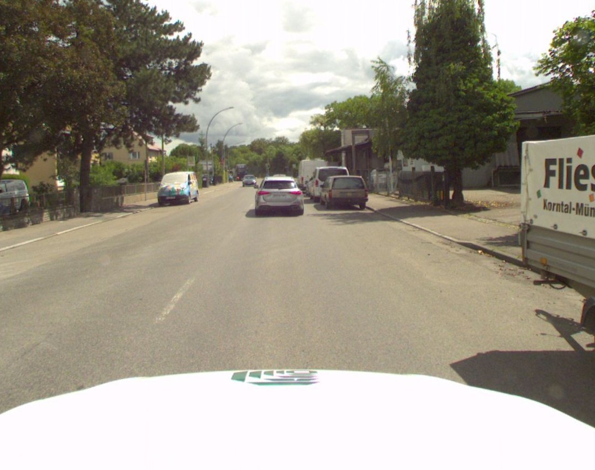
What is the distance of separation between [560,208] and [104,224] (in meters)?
16.8

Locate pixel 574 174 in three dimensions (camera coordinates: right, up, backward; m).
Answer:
(2.02, 0.46, -4.00)

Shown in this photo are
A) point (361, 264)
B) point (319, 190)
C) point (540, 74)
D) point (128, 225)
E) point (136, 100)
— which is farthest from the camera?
point (319, 190)

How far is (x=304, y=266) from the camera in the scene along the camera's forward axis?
8.73m

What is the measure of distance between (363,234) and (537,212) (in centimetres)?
876

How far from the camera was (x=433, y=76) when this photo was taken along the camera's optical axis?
1954cm

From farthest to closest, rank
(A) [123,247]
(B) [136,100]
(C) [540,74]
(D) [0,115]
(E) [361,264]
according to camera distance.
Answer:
(B) [136,100]
(D) [0,115]
(C) [540,74]
(A) [123,247]
(E) [361,264]

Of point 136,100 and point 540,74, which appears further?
point 136,100

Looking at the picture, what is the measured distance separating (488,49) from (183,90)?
1448 cm

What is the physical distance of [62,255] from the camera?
10.7 meters

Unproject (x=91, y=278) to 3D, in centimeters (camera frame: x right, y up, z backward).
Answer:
(-319, -64, -807)

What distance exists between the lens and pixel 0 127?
19593mm

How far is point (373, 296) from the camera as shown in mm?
6665

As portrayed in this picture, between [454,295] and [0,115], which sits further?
[0,115]

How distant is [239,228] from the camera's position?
15156 millimetres

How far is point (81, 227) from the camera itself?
57.6 ft

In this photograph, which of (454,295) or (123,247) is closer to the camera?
(454,295)

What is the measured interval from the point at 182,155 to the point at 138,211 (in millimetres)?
29683

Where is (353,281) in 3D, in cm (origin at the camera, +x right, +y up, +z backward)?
(75, -62, -763)

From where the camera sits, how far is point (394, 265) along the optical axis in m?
8.94

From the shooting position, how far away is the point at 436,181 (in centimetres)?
2109

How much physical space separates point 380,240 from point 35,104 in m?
14.2

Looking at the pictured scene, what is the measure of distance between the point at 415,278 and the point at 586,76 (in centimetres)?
841
